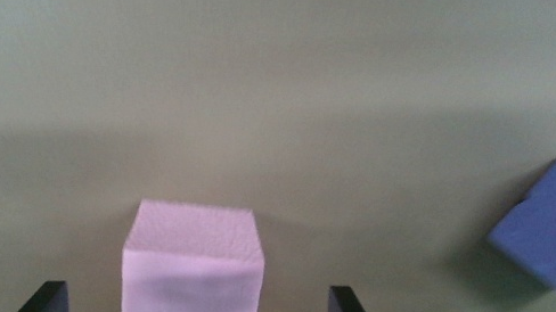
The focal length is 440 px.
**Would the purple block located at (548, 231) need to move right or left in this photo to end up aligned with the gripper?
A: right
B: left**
B

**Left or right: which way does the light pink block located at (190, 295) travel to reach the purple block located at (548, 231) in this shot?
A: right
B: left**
A

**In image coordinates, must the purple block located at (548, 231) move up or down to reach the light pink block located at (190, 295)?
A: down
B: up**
A

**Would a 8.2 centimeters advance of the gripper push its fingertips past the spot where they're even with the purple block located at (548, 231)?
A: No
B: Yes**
B

